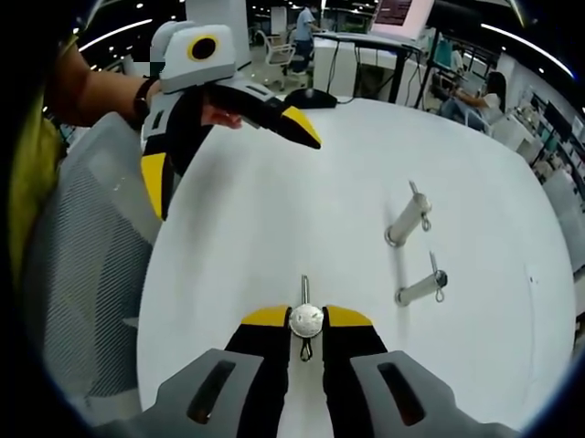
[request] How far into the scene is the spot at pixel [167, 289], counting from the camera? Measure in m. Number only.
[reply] 0.158
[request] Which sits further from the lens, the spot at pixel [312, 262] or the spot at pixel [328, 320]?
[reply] spot at pixel [312, 262]
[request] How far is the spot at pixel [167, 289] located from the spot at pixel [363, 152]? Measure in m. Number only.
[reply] 0.314
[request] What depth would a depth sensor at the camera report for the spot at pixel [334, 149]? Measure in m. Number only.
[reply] 0.274
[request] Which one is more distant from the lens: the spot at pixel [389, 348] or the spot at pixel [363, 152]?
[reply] spot at pixel [363, 152]
